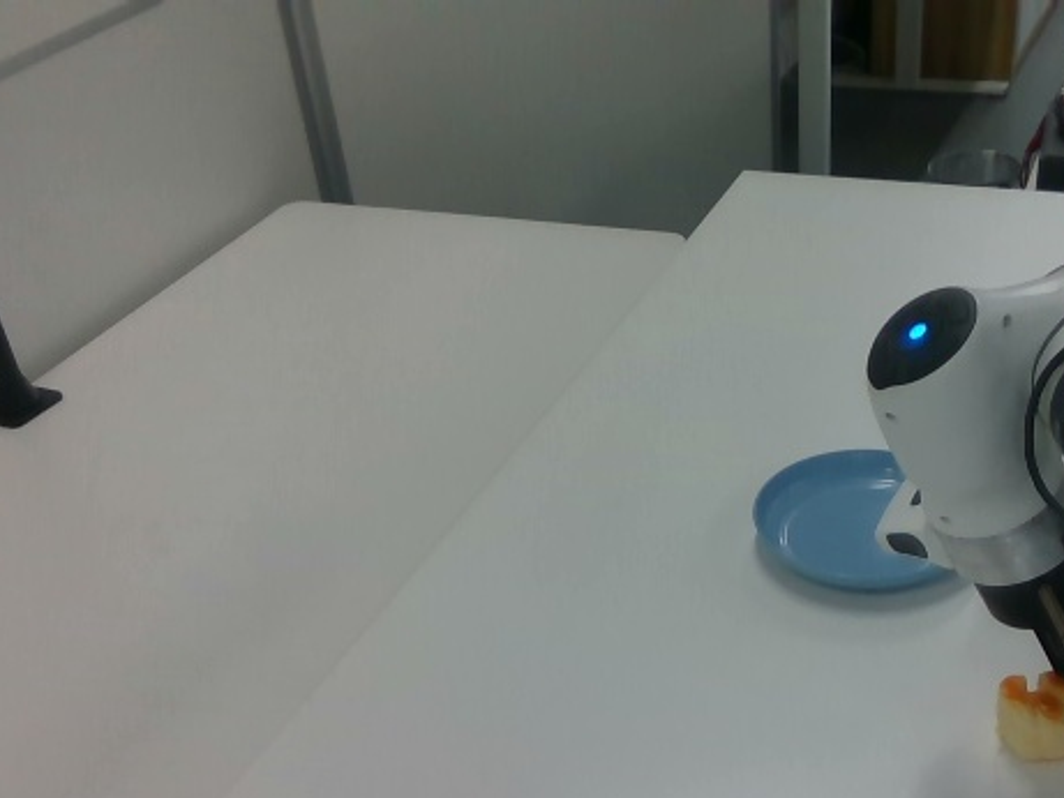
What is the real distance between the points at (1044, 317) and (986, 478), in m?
0.094
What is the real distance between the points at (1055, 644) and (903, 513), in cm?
12.9
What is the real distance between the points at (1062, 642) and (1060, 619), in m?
0.024
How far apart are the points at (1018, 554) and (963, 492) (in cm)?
6.3
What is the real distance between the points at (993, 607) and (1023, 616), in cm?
2.1
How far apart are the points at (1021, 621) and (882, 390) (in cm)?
20.6
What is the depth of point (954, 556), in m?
0.866
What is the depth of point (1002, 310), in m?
0.766
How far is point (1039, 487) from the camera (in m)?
0.818
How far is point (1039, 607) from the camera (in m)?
0.881
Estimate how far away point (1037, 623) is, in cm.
89.1
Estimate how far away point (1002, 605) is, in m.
0.889
